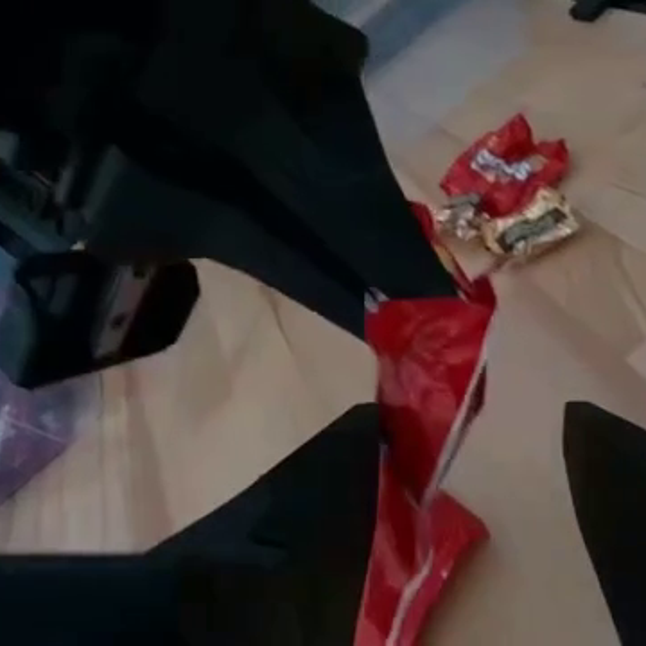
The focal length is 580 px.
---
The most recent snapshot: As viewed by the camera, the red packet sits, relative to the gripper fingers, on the right.
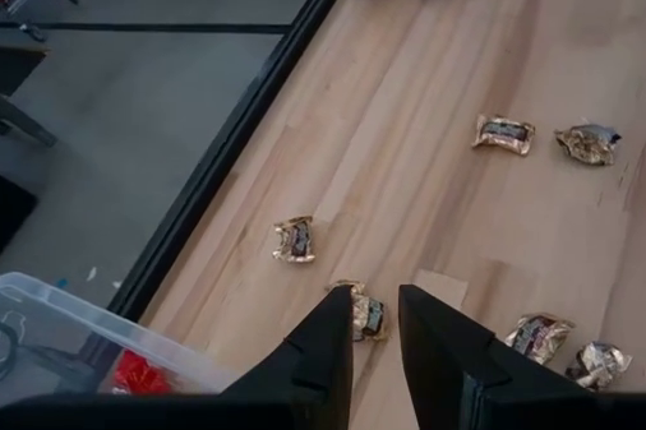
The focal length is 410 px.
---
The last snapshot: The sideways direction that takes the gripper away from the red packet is right.
